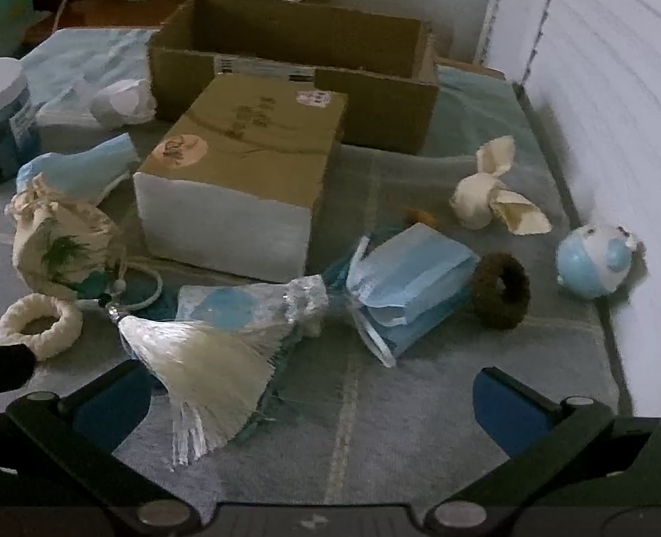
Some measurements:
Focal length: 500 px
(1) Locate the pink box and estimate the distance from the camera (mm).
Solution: No pink box visible
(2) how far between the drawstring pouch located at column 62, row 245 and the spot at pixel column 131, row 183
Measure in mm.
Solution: 110
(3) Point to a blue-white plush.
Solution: column 597, row 259
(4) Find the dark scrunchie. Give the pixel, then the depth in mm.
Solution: column 500, row 289, 267 millimetres
